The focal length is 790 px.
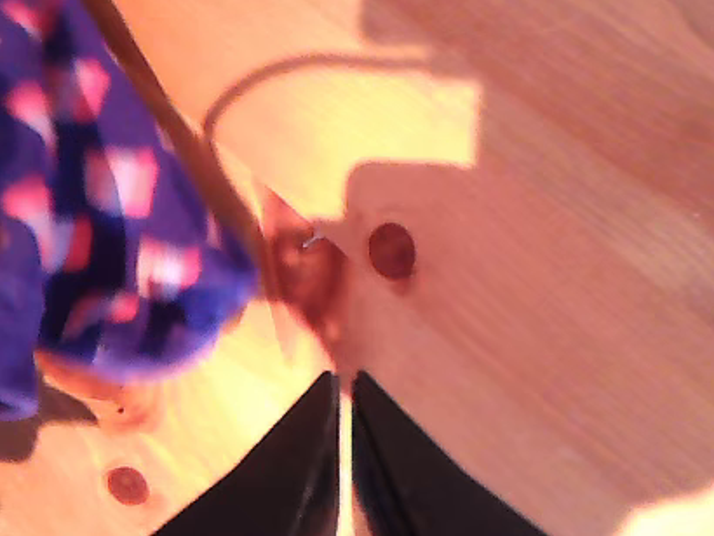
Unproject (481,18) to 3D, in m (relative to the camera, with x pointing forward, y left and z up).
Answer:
(0.208, -0.033, 0.066)

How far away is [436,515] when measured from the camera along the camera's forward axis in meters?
0.087

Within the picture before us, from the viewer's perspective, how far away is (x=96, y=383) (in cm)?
24.6

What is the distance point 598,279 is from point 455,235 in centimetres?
3.8

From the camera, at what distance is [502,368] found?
214mm

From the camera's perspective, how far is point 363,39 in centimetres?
21.7

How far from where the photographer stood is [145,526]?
9.67 inches

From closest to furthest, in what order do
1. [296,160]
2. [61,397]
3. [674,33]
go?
[674,33] < [296,160] < [61,397]

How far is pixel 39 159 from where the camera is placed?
18.7cm

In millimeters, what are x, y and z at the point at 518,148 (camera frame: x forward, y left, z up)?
(209, -42, 32)

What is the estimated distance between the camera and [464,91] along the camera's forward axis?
0.211 m

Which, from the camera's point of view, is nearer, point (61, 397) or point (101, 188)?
point (101, 188)

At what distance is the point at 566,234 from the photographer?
0.207 metres

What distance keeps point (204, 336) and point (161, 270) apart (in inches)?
0.83

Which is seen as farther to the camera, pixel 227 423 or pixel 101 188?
pixel 227 423

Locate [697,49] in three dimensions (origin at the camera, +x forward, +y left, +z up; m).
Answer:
(0.196, -0.084, 0.054)

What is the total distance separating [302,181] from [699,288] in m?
0.107

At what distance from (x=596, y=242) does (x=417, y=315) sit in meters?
0.051

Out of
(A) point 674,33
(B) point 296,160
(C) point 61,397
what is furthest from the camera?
(C) point 61,397

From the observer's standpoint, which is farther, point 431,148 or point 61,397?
point 61,397

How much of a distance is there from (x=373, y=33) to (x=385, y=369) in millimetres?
93

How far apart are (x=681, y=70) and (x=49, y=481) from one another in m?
0.219

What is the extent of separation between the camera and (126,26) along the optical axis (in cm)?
23.5
